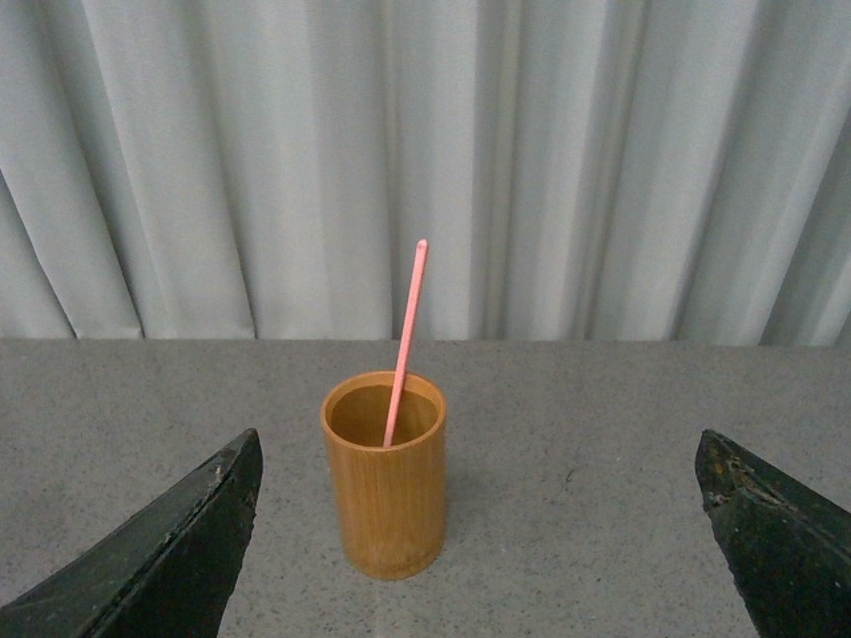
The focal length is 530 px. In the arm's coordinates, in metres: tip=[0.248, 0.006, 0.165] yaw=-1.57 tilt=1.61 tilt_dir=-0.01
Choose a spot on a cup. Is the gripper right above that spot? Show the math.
Cup: pixel (388, 488)
Where the gripper would land: below the image
Offset right in the image: about -0.035 m
Offset up in the image: about 0.166 m
Image right, in the arm's axes = (cos(yaw), sin(yaw)) = (cos(-1.57), sin(-1.57)) = (0.001, -1.000)
Image up, in the arm's axes = (-sin(yaw), cos(yaw)) = (1.000, 0.001)
Move = offset right * image right + offset up * image up = -0.035 * (0.001, -1.000) + 0.166 * (1.000, 0.001) = (0.166, 0.035) m
Goal = tip + move = (0.248, 0.006) + (0.166, 0.035) = (0.414, 0.041) m
Length of the move = sqrt(0.166^2 + 0.035^2) = 0.170 m
Lined up (within 0.02 m)? 0.170 >= 0.02, so no
